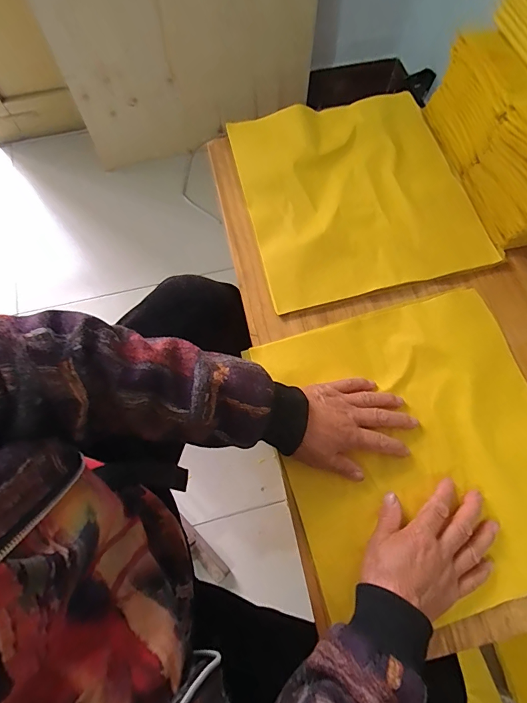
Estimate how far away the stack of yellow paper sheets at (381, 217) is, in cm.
52.8
